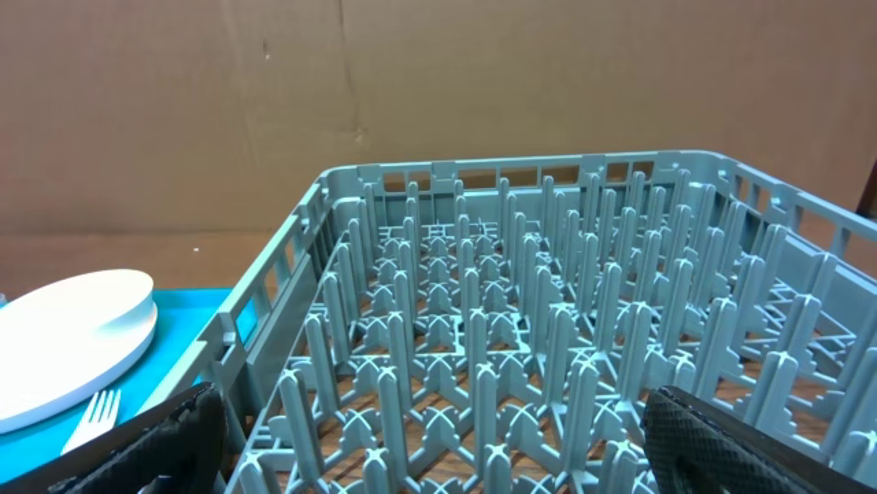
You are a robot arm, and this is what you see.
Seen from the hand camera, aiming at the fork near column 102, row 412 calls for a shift down.
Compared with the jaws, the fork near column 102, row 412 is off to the left.
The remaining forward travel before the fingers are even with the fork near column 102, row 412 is 7 in.
